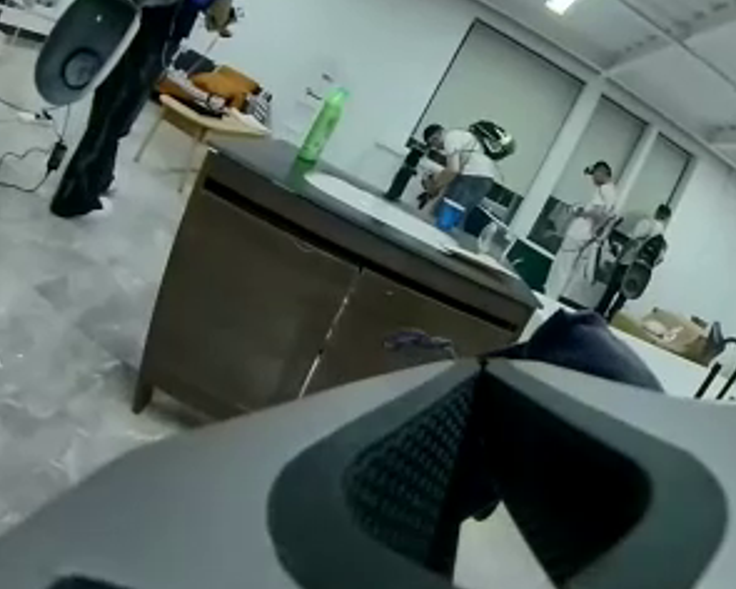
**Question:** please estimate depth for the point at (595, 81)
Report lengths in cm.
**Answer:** 339.6 centimetres.

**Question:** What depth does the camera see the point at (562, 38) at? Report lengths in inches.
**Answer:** 122.7 inches.

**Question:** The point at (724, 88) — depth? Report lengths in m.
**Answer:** 2.168 metres.

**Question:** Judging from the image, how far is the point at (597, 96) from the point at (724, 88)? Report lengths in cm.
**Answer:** 153.2 centimetres.

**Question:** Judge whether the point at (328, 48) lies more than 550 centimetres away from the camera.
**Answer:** No.

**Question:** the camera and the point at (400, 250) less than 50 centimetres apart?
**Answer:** No.

